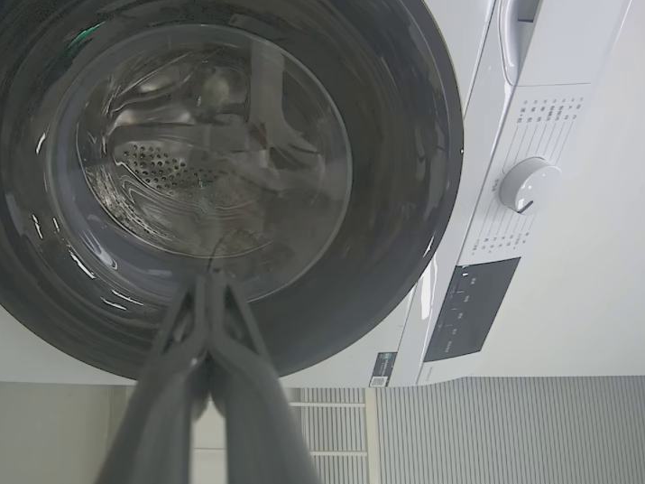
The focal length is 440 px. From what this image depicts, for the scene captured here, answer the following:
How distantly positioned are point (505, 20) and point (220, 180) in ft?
0.982

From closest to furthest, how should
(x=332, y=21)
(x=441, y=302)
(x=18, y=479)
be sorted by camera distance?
1. (x=332, y=21)
2. (x=441, y=302)
3. (x=18, y=479)

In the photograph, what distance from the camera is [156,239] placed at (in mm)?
518

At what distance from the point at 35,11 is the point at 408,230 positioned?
38.0cm

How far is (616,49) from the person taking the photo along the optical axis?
0.464m

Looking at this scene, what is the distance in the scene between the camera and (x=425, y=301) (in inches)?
22.34

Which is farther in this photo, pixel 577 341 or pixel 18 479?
pixel 18 479

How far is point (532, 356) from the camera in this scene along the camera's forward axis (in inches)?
27.37

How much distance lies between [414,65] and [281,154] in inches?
5.96

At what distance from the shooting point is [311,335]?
509 mm

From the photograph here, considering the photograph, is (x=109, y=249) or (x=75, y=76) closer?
(x=75, y=76)

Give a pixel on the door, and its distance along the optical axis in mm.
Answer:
[13, 213], 383 mm

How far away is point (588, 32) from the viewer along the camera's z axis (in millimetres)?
448

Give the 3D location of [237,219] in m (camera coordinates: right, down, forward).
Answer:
(-0.098, -0.026, 0.506)

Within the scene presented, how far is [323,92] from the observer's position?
41.3 centimetres

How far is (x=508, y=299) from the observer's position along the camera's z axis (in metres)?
0.617

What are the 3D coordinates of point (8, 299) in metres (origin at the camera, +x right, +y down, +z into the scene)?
(-0.333, 0.061, 0.414)

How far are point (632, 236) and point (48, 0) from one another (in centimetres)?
66.8
